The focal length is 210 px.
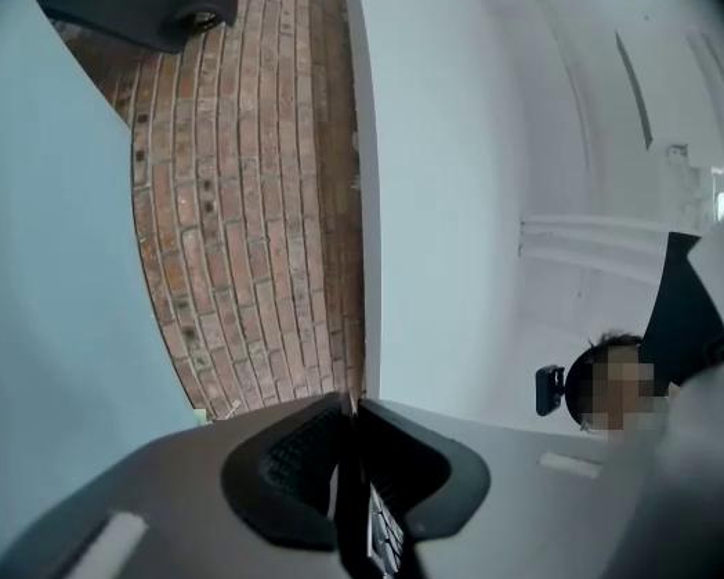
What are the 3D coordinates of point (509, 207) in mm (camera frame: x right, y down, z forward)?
(931, -516, 1139)

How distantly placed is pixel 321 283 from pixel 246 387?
1.484ft

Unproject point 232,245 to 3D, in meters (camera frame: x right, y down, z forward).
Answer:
(-0.361, -0.127, 0.521)

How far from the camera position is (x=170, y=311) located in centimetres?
45.0

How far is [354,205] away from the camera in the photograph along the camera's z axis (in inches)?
27.90

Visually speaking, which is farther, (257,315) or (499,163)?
(499,163)

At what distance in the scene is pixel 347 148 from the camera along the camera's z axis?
644 millimetres

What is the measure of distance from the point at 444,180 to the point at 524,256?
3.914ft

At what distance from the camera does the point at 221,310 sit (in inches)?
21.10

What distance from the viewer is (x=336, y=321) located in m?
0.775

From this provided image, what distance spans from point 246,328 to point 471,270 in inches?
39.79

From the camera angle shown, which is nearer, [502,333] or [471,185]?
[471,185]

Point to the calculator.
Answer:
[376, 540]

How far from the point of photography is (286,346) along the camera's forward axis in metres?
0.681

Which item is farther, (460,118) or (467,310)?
(467,310)

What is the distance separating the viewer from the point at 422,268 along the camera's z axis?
0.763 metres

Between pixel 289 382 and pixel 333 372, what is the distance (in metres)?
0.188

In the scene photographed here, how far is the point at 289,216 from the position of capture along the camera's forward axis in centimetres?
59.5
